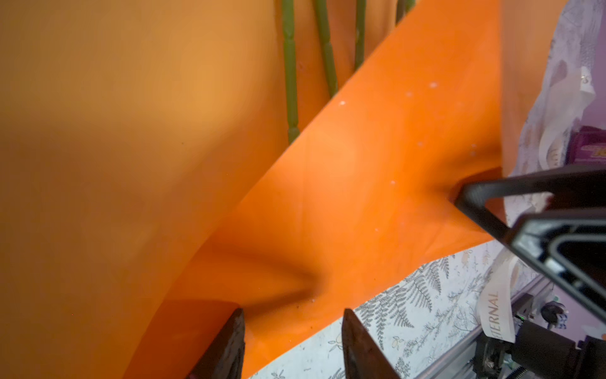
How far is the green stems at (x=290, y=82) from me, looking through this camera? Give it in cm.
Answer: approx. 9.5 cm
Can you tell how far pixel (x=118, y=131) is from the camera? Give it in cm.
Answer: approx. 7.3 cm
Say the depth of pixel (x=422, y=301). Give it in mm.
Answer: approx. 200 mm
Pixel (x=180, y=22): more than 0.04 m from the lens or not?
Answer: yes
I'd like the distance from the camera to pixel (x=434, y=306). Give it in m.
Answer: approx. 0.214 m
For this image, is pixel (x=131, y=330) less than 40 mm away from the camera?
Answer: no
